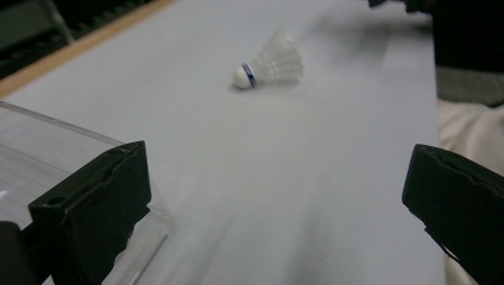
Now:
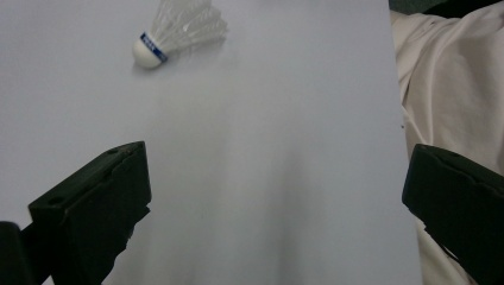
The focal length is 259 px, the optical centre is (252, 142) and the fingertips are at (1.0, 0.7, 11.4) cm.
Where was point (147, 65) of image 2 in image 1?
[240, 86]
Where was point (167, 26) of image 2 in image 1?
[261, 61]
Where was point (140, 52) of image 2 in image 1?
[239, 75]
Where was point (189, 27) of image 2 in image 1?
[276, 64]
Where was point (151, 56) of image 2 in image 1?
[246, 78]
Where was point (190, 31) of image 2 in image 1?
[277, 67]
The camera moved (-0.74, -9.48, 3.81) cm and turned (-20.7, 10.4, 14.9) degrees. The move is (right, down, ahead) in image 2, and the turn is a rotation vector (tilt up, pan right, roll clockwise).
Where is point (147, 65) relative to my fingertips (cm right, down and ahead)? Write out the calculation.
Match in image 1: (240, 86)
Lens distortion: small
With the camera's turn undone = (240, 86) rotated by (20.7, -10.4, -14.9) degrees = (155, -15)
Disparity in y = -15 − 65 = -80 px
Pixels from centre = -15 − 142 = -157 px
Depth = (focal length × move down − pixels from centre × move ahead) ÷ disparity = (259 × (-9.48) − (-157) × 3.81) ÷ (-80) = (-2455.32 − (-598.17)) ÷ (-80) = -1857.15 ÷ (-80) = 23.2 cm
Right of the camera = (x − centre x) × depth ÷ focal length = (147 − 252) × 23.2 ÷ 259 = -9.4 cm
Down from the camera = (y − centre y) × depth ÷ focal length = (65 − 142) × 23.2 ÷ 259 = -6.9 cm
Offset = (right, down, depth) − fingertips = (-9.4, -6.9, 23.2) − (1.0, 0.7, 11.4) = (-10.4, -7.6, 11.8) cm
Between the fingers? no
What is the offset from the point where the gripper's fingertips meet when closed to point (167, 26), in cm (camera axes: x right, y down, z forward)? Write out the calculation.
Match in image 1: (261, 61)
Lens distortion: small
With the camera's turn undone = (261, 61) rotated by (20.7, -10.4, -14.9) degrees = (170, -56)
Disparity in y = -56 − 26 = -82 px
Pixels from centre = -56 − 142 = -198 px
Depth = (focal length × move down − pixels from centre × move ahead) ÷ disparity = (259 × (-9.48) − (-198) × 3.81) ÷ (-82) = (-2455.32 − (-754.38)) ÷ (-82) = -1700.94 ÷ (-82) = 20.7 cm
Right of the camera = (x − centre x) × depth ÷ focal length = (167 − 252) × 20.7 ÷ 259 = -6.8 cm
Down from the camera = (y − centre y) × depth ÷ focal length = (26 − 142) × 20.7 ÷ 259 = -9.3 cm
Offset = (right, down, depth) − fingertips = (-6.8, -9.3, 20.7) − (1.0, 0.7, 11.4) = (-7.8, -10.0, 9.3) cm
Between the fingers? no
